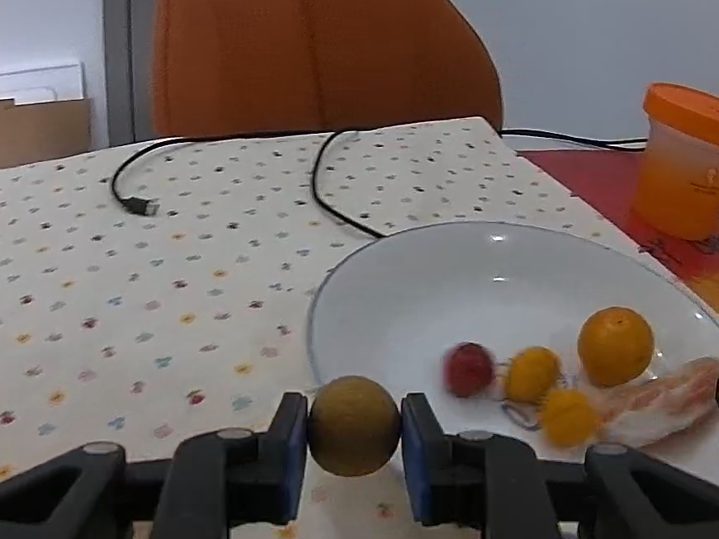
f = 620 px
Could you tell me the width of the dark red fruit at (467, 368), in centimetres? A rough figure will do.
2 cm
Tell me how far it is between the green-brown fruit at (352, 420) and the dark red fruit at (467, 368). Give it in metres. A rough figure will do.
0.14 m
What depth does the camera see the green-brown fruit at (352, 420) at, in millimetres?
140 mm
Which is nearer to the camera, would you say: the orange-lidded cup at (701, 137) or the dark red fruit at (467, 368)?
The dark red fruit
